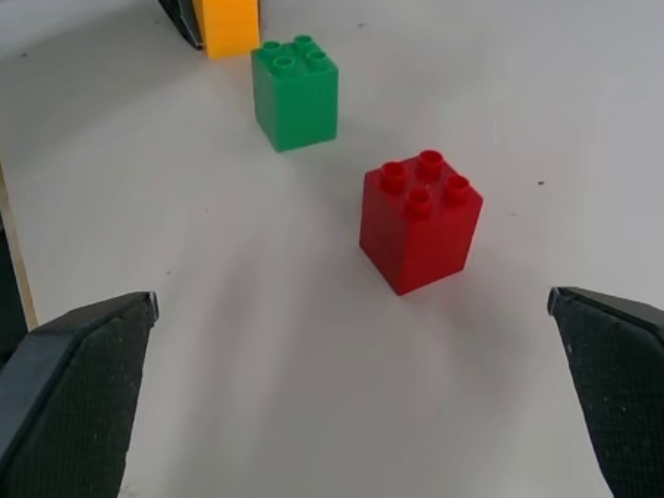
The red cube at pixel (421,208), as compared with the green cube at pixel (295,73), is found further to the right in the image.
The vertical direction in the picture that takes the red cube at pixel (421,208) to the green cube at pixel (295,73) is up.
